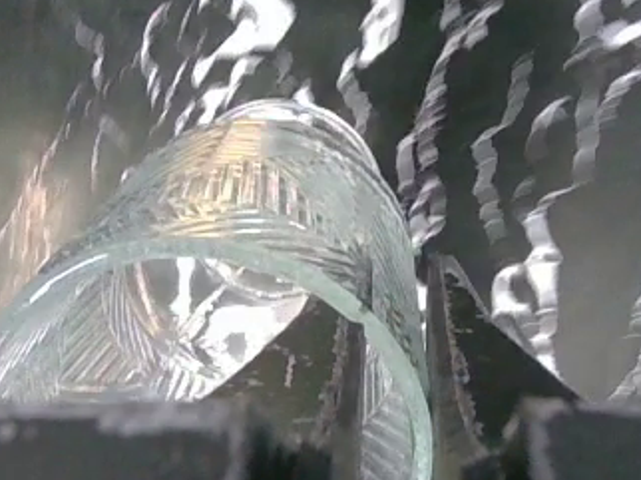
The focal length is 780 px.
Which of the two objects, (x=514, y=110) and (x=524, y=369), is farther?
(x=514, y=110)

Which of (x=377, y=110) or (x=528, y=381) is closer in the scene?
(x=528, y=381)

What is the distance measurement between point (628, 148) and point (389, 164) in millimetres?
108

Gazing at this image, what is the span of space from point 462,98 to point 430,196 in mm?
46

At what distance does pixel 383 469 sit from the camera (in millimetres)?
133

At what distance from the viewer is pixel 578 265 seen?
346mm

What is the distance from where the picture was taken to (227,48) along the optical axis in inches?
13.57

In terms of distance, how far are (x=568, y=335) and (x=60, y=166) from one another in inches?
9.46

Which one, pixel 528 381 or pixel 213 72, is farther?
pixel 213 72

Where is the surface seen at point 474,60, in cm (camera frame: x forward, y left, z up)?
(33.7, -6.8, 8.0)

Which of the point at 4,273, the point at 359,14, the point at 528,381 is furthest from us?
the point at 4,273

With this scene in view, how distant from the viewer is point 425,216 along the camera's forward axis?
0.348m

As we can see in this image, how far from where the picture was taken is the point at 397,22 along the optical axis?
1.106 feet

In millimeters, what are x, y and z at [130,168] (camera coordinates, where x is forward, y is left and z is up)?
(356, 83, 32)

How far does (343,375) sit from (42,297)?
62 mm

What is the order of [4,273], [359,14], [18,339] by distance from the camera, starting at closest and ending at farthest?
[18,339] < [359,14] < [4,273]

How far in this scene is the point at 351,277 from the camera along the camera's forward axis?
12.5 centimetres

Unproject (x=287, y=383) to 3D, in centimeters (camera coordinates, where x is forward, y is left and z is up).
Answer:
(8.8, 0.3, -1.6)

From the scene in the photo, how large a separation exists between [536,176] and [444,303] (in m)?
0.244

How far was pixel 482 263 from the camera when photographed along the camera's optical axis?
1.147 ft

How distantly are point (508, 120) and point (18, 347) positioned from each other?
0.255 metres

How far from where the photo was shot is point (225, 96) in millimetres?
348

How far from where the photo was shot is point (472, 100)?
33.9cm
